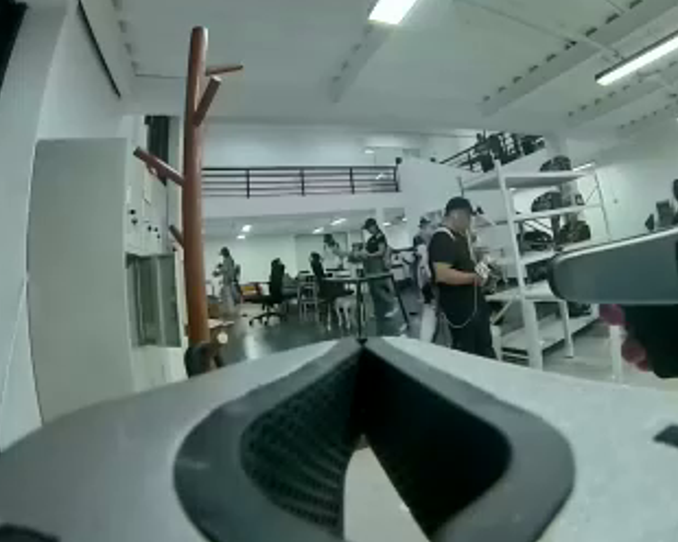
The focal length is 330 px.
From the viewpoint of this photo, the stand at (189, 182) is 19.9 in away.
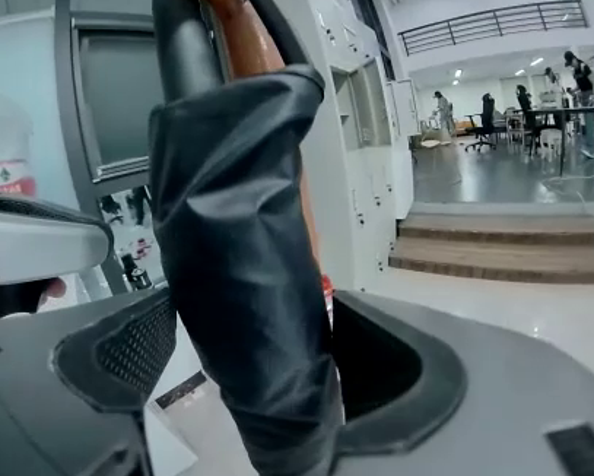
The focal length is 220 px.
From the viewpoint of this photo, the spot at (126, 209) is 38.0 in away.
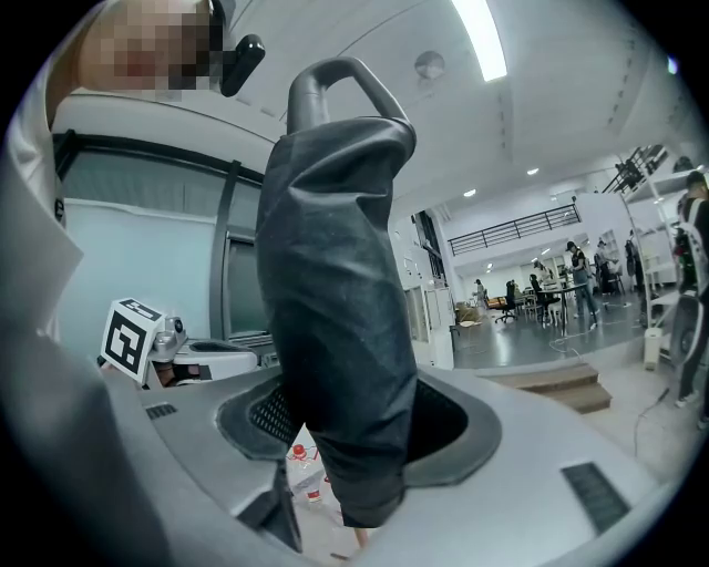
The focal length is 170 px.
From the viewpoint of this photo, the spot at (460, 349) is 106.7 in away.
